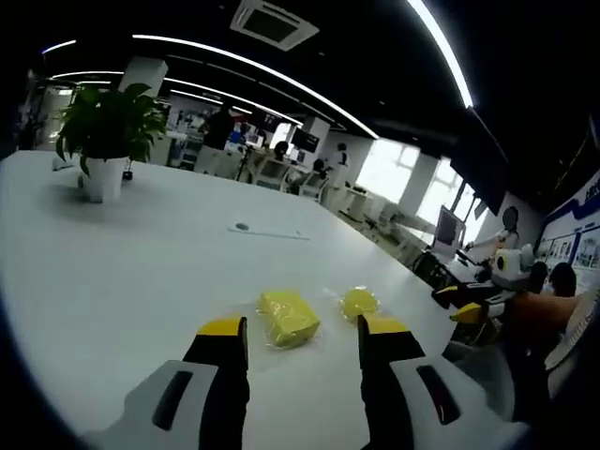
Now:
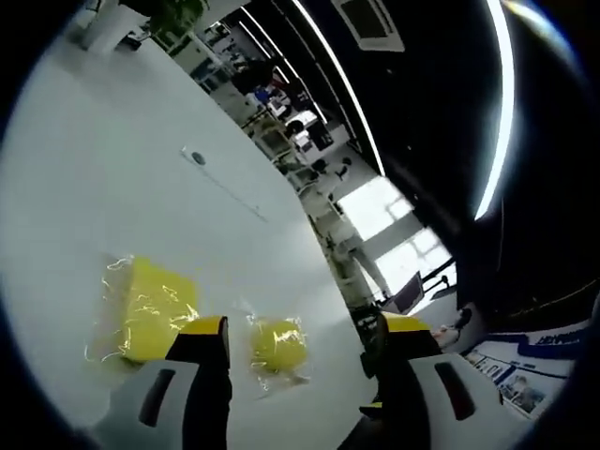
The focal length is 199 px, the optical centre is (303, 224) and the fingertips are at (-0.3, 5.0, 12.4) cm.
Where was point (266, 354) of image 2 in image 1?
[353, 313]
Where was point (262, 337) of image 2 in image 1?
[346, 307]
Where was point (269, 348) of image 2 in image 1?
[353, 311]
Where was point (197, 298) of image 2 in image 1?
[301, 295]
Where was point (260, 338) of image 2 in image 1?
[344, 308]
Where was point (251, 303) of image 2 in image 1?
[331, 288]
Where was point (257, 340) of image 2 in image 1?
[343, 310]
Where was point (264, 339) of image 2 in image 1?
[347, 308]
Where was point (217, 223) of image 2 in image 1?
[283, 257]
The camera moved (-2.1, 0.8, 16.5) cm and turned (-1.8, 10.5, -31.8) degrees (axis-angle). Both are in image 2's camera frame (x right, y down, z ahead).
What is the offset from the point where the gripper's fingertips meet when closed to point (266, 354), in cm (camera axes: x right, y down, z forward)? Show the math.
Match in image 1: (353, 313)
Lens distortion: too large to triangulate
Estimated depth ≈ 21.4 cm
Right of the camera ≈ -4.8 cm
Down from the camera ≈ 16.8 cm
Offset = (right, down, depth) - fingertips = (-4.8, 16.8, 21.4) - (-0.3, 5.0, 12.4) = (-4.5, 11.8, 9.0) cm
Between the fingers? no
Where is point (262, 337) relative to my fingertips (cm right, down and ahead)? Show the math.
Match in image 1: (346, 307)
Lens distortion: too large to triangulate
Estimated depth ≈ 22.7 cm
Right of the camera ≈ -5.3 cm
Down from the camera ≈ 14.8 cm
Offset = (right, down, depth) - fingertips = (-5.3, 14.8, 22.7) - (-0.3, 5.0, 12.4) = (-5.0, 9.8, 10.3) cm
Between the fingers? no
